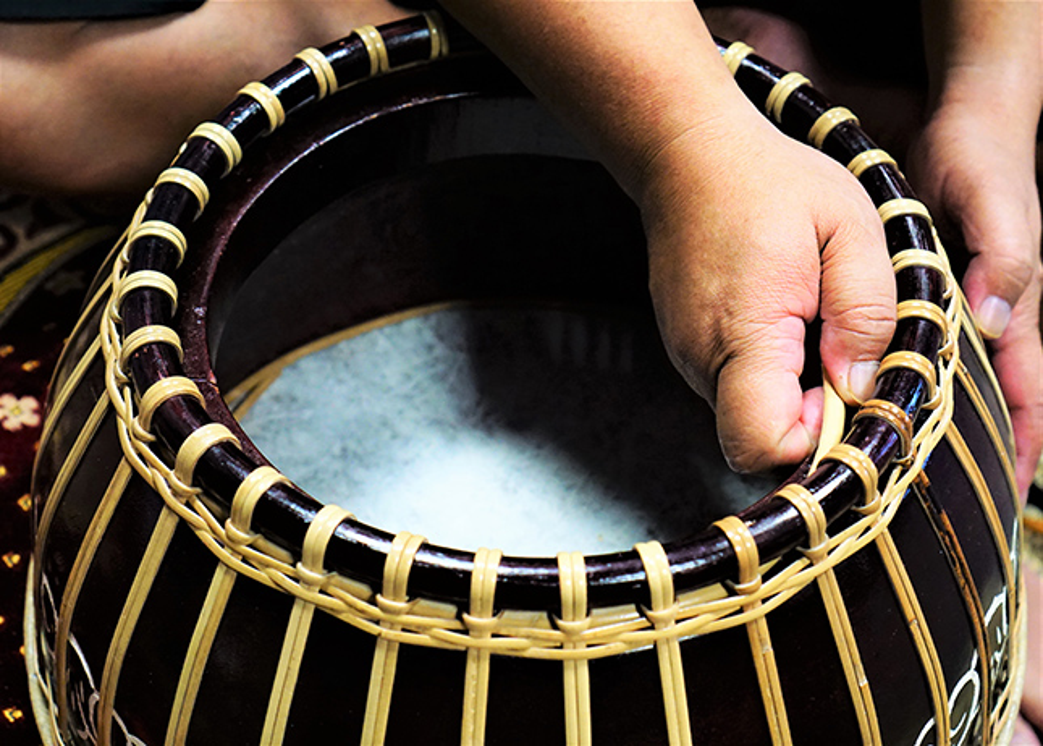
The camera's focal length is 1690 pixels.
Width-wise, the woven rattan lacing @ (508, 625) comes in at 258 millimetres.
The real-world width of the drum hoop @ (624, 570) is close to 277 millimetres.
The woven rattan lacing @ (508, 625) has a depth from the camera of 548 millimetres.
